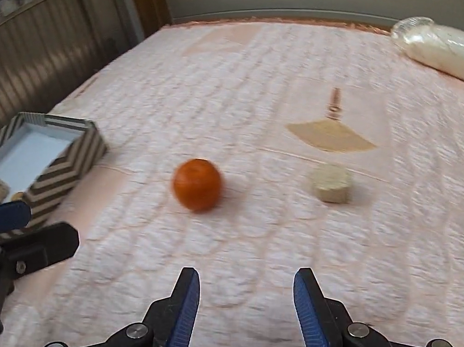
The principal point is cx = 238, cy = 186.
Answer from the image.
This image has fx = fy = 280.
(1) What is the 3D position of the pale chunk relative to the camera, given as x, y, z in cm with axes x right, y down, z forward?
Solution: [5.8, -1.3, 17.0]
